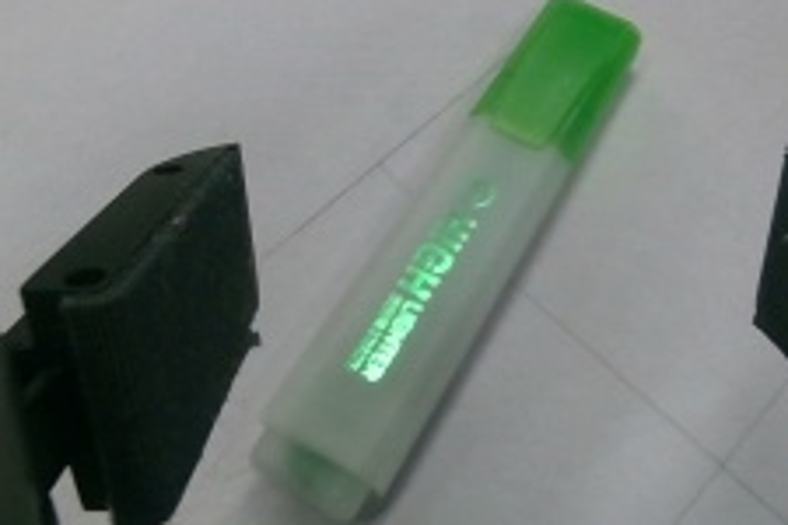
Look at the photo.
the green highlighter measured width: 2 centimetres
